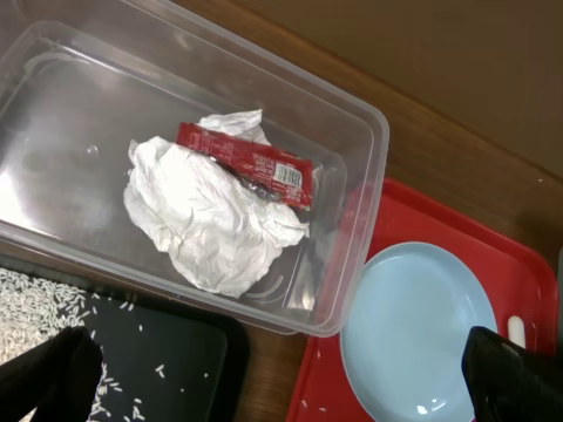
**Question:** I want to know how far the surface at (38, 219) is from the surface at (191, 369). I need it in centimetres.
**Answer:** 17.0 centimetres

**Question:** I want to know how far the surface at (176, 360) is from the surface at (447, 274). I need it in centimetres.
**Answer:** 29.3 centimetres

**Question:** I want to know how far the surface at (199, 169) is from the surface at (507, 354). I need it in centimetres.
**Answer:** 27.2 centimetres

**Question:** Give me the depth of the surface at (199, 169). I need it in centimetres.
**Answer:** 31.6 centimetres

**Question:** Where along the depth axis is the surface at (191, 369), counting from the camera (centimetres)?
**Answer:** 31.0 centimetres

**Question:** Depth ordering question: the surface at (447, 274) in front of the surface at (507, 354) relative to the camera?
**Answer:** Nope

